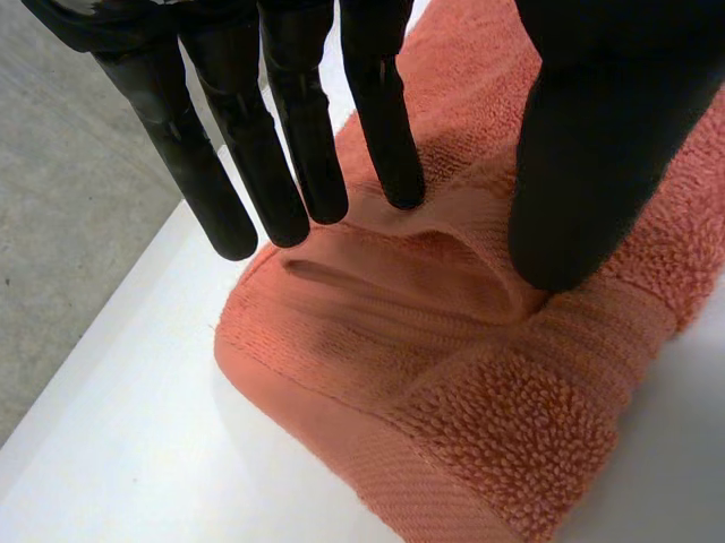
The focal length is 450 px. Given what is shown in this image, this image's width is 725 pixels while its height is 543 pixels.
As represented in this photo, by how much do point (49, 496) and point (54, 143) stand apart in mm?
404

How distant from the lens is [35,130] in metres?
0.511

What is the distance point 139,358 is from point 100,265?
0.278m

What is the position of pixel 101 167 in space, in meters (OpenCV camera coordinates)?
(-0.329, -0.135, 0.554)

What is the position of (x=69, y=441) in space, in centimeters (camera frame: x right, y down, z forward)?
(-23.5, 13.3, 35.2)

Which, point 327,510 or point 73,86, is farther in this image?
point 73,86

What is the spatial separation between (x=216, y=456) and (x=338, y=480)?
79 millimetres

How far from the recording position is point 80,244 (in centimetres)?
54.8

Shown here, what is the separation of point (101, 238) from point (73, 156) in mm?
102

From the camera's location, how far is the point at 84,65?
0.535 meters

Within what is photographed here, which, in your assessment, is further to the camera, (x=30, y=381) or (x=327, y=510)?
(x=30, y=381)

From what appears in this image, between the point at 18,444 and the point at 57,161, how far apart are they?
32.1cm

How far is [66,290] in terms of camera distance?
1.779 ft

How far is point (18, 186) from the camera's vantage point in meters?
0.506

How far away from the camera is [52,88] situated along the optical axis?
518mm

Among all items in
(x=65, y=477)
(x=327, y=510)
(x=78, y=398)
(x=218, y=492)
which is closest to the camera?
(x=327, y=510)

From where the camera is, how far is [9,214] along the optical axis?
1.650 feet

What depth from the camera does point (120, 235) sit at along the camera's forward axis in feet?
1.885

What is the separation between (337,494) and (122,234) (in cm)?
54.1

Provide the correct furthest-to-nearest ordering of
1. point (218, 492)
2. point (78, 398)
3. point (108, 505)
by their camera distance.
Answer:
1. point (78, 398)
2. point (108, 505)
3. point (218, 492)

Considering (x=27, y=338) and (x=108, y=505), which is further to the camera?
(x=27, y=338)

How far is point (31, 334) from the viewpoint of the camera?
20.65 inches

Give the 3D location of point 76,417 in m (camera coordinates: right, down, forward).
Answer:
(-0.244, 0.122, 0.375)
